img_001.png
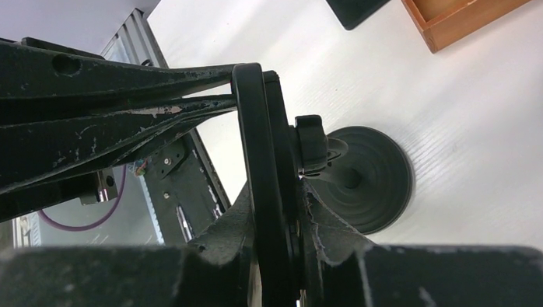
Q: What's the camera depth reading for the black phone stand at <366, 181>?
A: About 34.4 centimeters.
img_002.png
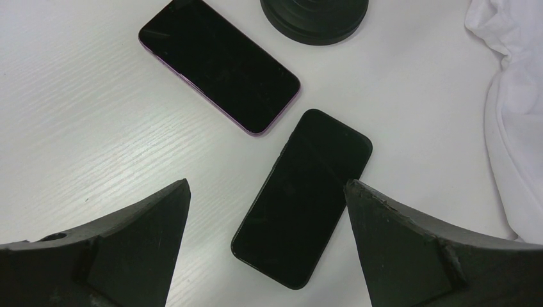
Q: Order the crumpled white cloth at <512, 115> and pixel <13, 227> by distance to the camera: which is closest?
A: Pixel <13, 227>.
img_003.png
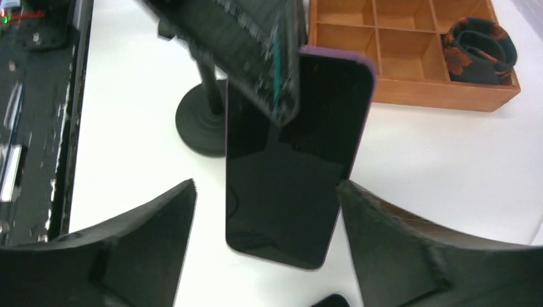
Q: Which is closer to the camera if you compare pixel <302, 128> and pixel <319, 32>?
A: Pixel <302, 128>.
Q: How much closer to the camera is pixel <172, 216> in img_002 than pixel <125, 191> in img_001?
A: 47.9 centimeters.
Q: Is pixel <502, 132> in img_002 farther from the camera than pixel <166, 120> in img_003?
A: No.
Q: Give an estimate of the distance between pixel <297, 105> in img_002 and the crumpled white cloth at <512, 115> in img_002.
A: About 20.7 centimeters.
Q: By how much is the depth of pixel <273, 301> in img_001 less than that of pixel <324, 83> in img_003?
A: 4.1 centimeters.
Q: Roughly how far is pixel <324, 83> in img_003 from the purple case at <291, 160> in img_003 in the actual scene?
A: About 4.5 centimeters.
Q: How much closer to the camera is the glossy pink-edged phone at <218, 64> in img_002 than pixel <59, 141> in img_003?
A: 9.7 centimeters.
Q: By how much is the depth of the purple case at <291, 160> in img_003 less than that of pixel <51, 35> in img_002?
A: 9.6 centimeters.
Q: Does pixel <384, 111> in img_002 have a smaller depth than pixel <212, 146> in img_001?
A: Yes.
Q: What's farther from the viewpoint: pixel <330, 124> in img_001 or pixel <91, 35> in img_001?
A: Pixel <91, 35> in img_001.
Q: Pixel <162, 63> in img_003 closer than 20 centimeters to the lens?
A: No.
